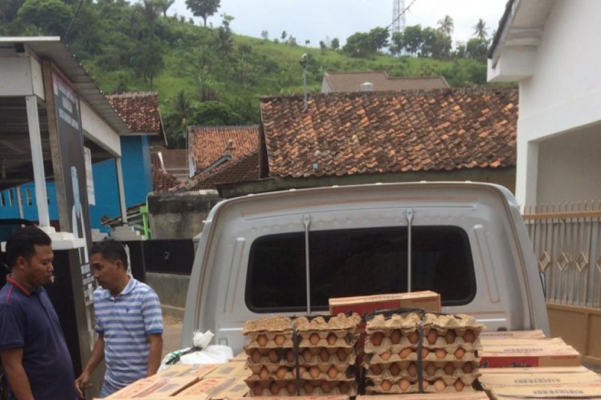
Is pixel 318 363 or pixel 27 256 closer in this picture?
pixel 318 363

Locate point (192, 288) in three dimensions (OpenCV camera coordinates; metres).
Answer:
(-0.57, 0.47, 2.76)

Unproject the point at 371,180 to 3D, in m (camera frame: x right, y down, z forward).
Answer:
(1.74, -0.48, 13.03)

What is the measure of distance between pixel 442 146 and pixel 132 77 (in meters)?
65.1

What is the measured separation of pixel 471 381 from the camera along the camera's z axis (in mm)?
1851

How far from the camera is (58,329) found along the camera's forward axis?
317 cm

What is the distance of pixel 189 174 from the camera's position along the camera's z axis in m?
37.8

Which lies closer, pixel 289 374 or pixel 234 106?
pixel 289 374

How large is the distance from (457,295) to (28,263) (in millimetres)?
2337

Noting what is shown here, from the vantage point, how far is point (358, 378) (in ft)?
6.66

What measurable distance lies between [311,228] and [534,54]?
7201mm

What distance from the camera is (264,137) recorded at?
15826 millimetres

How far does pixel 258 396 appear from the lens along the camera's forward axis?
193 cm

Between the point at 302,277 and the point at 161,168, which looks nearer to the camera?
the point at 302,277

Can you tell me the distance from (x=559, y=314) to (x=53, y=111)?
656 centimetres

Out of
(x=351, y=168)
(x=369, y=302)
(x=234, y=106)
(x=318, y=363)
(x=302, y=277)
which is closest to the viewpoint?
(x=318, y=363)

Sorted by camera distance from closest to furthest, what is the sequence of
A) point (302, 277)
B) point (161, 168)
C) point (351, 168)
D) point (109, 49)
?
point (302, 277) → point (351, 168) → point (161, 168) → point (109, 49)

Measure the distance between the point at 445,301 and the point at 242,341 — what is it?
1064mm

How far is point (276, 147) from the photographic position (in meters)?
14.2

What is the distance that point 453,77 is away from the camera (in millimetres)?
70907

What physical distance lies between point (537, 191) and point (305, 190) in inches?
269

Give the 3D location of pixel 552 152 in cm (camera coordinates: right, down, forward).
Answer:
(406, -76, 859)

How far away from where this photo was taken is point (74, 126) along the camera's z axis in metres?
6.25
